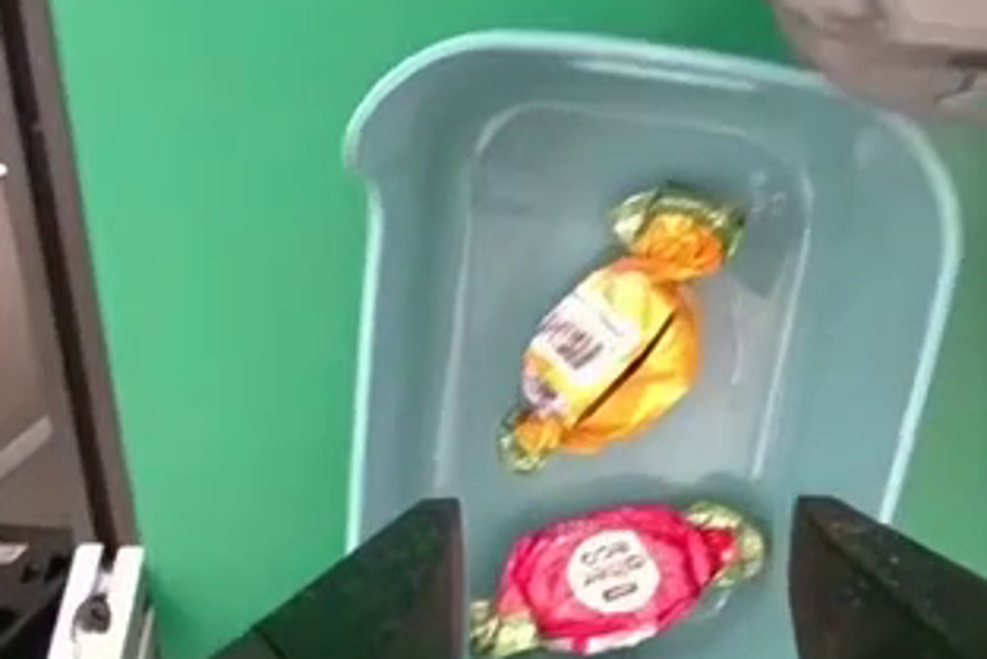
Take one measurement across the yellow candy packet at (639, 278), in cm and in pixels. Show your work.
Physical size ≈ 6.5 cm
Opposite edges: (581, 452), (671, 183)
Size in pixels = √((671 − 581)² + (452 − 183)²) = 284 px
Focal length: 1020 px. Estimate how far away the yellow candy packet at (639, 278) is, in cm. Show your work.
Depth = focal length × physical size / size in pixels = 1020 × 6.5 / 284 = 23.3 cm
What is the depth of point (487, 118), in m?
0.222
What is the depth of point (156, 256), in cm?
24.7
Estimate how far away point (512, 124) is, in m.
0.225
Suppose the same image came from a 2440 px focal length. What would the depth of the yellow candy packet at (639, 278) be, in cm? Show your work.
Depth = focal length × physical size / size in pixels = 2440 × 6.5 / 284 = 55.8 cm
